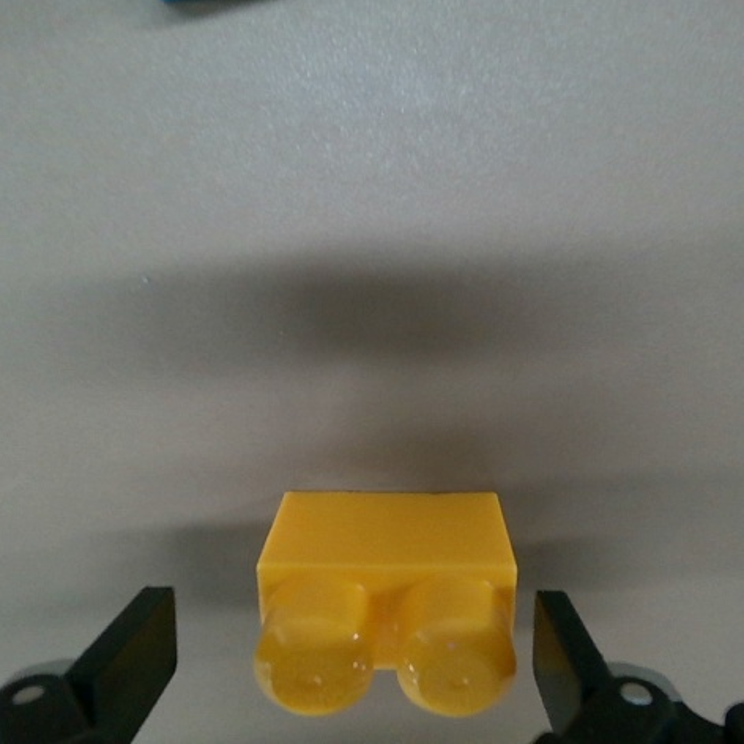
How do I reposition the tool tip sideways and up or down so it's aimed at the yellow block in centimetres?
Right 0.6 centimeters / up 1.6 centimeters
